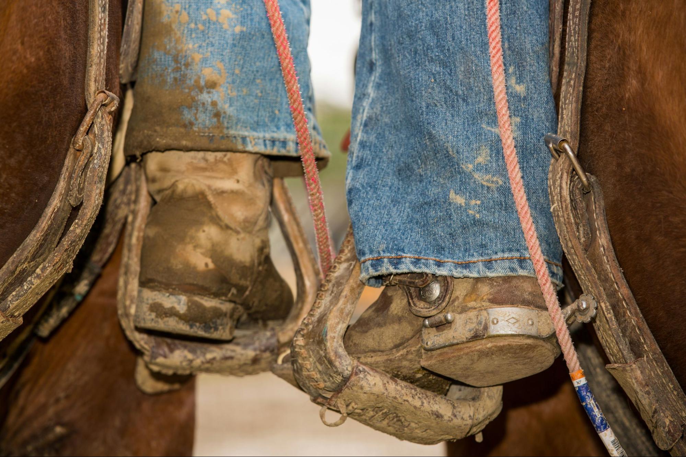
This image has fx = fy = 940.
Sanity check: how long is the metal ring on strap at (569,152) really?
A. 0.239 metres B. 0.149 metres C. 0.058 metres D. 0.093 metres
C
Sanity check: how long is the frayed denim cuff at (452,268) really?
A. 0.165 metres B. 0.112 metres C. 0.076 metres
A
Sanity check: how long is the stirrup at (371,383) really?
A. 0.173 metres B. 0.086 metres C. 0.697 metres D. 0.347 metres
A
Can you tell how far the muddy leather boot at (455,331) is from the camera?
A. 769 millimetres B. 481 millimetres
A
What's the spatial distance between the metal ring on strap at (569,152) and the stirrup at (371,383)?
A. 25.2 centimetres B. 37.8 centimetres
A
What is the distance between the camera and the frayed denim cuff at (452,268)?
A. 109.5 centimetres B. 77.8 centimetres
B
